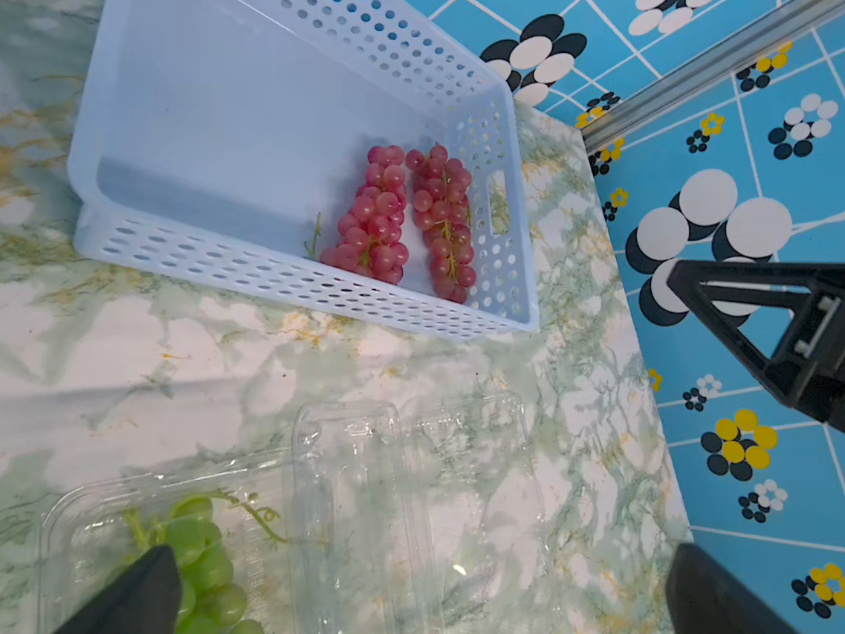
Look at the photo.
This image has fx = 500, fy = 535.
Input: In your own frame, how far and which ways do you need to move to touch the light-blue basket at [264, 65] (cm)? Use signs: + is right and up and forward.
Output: (-12.2, +5.6, +38.0)
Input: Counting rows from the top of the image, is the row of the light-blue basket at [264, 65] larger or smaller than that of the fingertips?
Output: smaller
